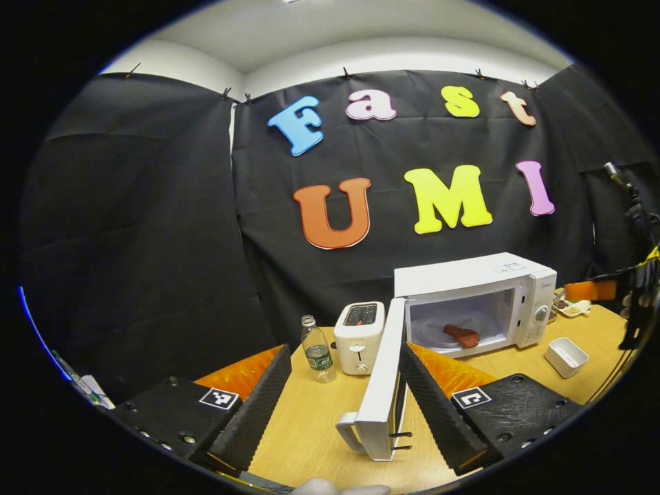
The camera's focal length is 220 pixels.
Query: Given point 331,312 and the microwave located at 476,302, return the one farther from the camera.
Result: point 331,312
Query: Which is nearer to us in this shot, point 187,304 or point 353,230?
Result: point 187,304
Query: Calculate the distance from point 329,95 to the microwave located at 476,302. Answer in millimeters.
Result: around 1131 millimetres
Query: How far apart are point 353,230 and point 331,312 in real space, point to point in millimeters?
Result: around 373 millimetres
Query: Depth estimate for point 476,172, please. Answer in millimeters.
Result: around 720 millimetres
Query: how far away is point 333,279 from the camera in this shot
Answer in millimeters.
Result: around 827 millimetres
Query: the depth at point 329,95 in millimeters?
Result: around 798 millimetres
